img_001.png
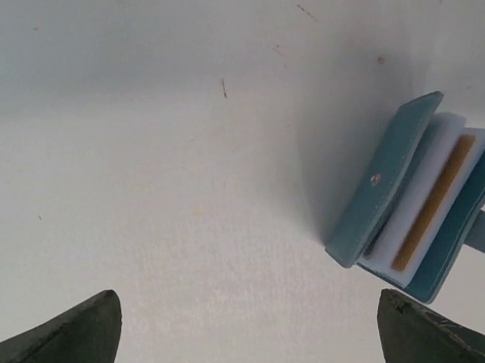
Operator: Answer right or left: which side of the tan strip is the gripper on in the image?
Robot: left
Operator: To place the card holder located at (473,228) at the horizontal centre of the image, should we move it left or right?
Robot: left
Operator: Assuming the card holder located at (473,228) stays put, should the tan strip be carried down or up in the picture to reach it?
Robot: down
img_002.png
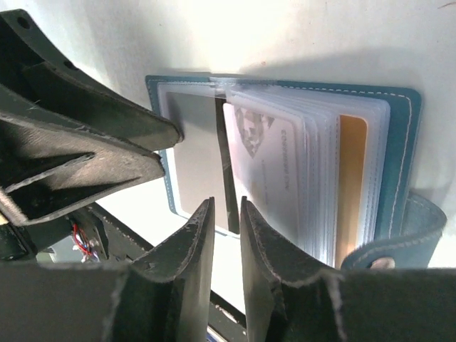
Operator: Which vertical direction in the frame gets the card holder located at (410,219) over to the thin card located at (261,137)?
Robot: up
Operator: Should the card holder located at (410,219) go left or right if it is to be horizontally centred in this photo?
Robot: left
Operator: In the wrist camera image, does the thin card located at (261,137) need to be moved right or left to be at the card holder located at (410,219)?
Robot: right
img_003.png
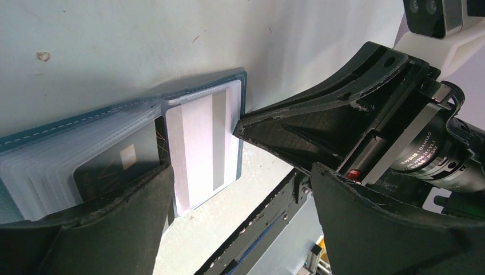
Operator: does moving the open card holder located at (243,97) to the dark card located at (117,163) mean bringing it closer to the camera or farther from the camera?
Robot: closer
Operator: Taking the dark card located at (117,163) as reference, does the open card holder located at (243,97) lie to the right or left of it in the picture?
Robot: right
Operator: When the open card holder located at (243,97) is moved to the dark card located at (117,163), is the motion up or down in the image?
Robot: down
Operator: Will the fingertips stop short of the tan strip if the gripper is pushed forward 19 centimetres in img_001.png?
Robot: no
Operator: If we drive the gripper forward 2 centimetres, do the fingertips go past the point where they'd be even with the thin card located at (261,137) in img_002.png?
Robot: yes
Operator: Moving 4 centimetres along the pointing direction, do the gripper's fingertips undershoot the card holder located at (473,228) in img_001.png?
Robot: yes
